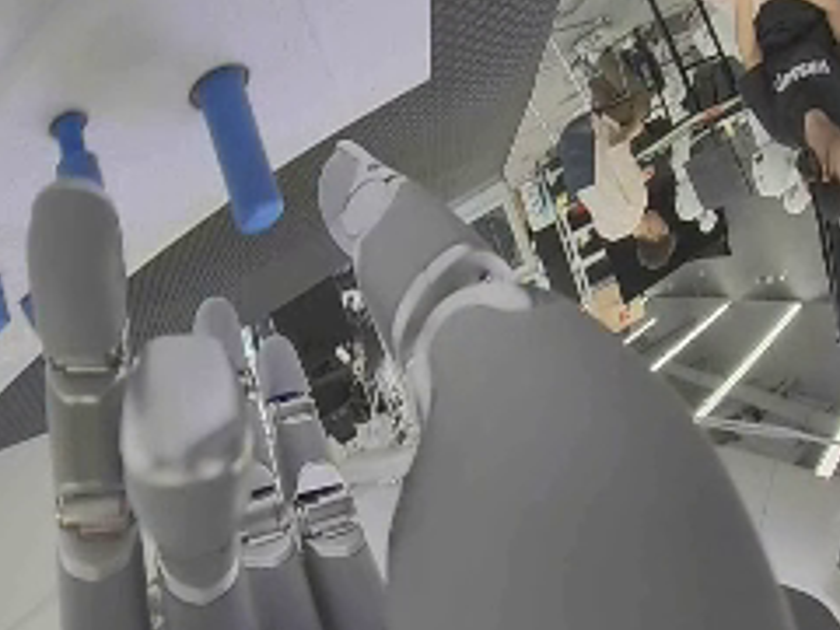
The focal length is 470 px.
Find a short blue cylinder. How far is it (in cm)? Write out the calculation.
Pixel: (253, 194)
Edges: (215, 72), (259, 230)
Apparent span = √((259 − 215)² + (230 − 72)²) = 164 px
Actual span ≈ 4.5 cm
Distance = focal length × actual span / apparent span = 470 × 4.5 / 164 = 12.9 cm
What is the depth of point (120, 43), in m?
0.095
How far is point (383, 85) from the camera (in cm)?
21.3
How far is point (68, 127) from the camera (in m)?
0.101
